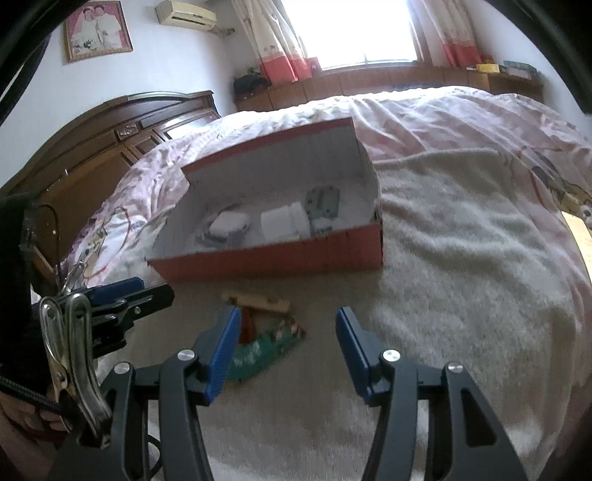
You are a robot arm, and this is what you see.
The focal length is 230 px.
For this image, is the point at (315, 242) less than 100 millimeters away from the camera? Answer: no
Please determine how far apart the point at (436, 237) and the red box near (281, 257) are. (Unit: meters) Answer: Approximately 0.156 meters.
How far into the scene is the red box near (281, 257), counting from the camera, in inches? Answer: Roughly 7.8 inches.
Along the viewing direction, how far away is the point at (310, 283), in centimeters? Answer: I'd say 20.9 centimeters.
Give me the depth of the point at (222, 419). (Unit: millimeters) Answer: Depth: 144 millimeters.
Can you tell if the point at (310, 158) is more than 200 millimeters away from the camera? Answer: yes
